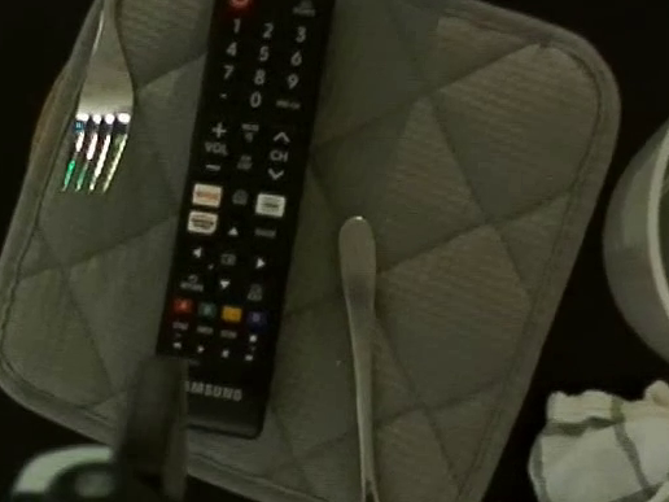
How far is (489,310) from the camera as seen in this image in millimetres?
362

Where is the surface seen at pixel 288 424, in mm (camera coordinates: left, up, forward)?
(18, -67, 362)

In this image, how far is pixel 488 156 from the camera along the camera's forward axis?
0.364 meters

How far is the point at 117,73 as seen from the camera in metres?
0.369

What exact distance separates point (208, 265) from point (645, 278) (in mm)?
147

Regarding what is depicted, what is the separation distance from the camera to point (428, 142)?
1.199 ft

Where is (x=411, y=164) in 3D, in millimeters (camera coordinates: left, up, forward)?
(-29, 33, 365)

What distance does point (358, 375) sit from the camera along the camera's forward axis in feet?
1.173

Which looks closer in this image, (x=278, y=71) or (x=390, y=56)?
(x=278, y=71)

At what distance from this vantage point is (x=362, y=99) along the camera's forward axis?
36.8 centimetres

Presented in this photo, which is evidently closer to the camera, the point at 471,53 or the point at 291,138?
the point at 291,138

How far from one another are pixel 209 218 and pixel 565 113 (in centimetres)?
13.8

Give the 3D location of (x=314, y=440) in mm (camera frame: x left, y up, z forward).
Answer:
(8, -73, 362)

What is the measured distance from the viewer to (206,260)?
341mm

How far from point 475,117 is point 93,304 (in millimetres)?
162

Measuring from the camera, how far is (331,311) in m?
0.363

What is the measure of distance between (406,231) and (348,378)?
0.196 ft

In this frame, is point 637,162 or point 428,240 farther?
point 428,240

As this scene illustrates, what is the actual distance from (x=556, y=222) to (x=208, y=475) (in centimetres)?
16.3

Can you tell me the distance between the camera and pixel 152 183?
367 millimetres

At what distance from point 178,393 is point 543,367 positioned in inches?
9.93
